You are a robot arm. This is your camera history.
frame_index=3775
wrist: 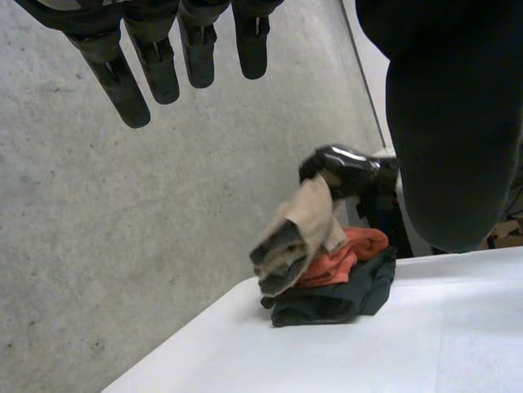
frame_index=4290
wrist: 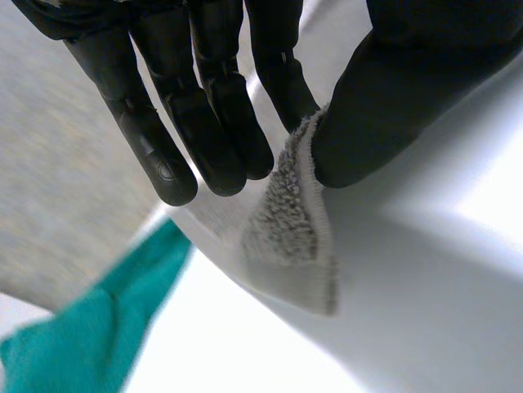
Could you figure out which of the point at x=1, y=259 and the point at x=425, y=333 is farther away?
point at x=1, y=259

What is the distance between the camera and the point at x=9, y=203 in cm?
52.6

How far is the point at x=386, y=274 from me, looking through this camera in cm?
16.5

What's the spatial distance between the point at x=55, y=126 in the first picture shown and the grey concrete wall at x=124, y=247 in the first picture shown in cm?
26.9

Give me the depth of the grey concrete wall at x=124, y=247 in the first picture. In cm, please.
67.0

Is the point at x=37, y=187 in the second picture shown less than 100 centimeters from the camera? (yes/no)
yes

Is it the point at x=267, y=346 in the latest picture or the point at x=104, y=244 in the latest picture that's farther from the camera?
point at x=104, y=244 in the latest picture

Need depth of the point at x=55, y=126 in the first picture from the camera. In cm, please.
61.3

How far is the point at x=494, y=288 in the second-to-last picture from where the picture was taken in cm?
47.3

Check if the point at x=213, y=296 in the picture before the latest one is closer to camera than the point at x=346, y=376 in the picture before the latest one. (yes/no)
no

